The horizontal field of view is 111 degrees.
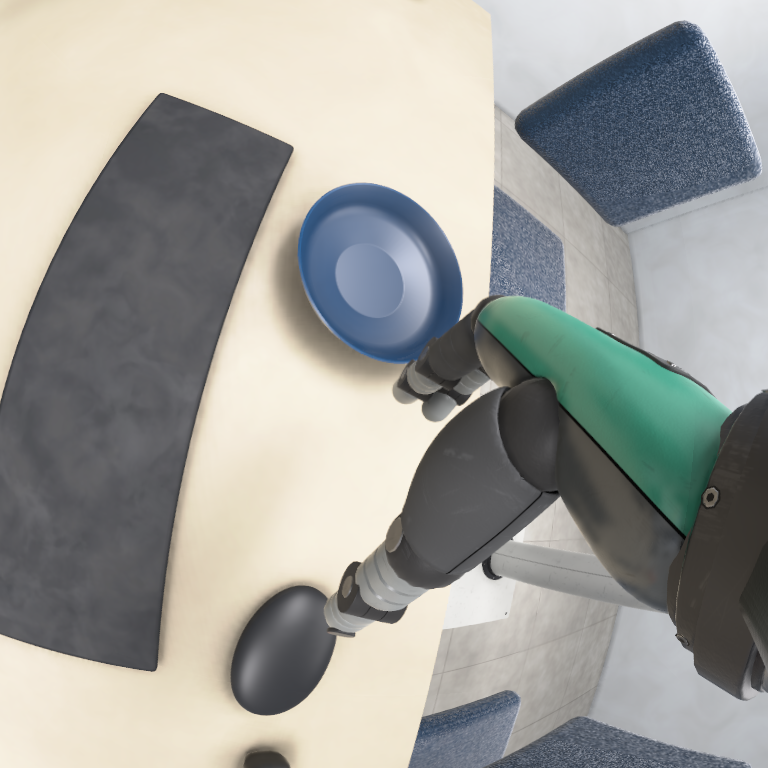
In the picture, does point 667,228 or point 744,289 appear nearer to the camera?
point 744,289

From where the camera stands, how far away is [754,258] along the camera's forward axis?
1.91 meters

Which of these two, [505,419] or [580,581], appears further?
[580,581]

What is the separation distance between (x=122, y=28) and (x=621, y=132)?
0.95m

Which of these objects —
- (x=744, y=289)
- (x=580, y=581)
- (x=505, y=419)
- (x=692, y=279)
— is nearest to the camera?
(x=505, y=419)

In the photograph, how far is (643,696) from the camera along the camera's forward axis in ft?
5.68

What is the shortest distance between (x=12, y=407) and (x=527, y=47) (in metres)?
2.63

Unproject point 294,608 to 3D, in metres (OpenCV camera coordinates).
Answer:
(-0.090, 0.226, 0.349)

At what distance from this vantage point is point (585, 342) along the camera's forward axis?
0.09 meters

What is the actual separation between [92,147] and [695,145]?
109.3cm

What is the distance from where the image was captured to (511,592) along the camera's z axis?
1171 millimetres

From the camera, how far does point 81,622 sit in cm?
23.8

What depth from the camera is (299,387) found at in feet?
1.34

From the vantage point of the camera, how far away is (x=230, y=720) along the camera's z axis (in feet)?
1.00

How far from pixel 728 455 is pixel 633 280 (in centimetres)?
359.6

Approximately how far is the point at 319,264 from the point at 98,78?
1.287 feet

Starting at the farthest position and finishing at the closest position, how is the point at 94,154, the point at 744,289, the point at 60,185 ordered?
the point at 744,289
the point at 94,154
the point at 60,185

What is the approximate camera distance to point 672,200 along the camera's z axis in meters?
0.77

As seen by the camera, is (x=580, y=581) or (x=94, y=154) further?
(x=580, y=581)

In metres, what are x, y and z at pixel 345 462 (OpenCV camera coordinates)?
(-0.042, 0.086, 0.427)

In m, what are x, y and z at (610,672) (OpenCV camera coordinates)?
(1.657, 2.110, 2.029)

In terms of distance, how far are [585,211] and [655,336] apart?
1.11m

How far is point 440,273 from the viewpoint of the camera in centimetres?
50.1
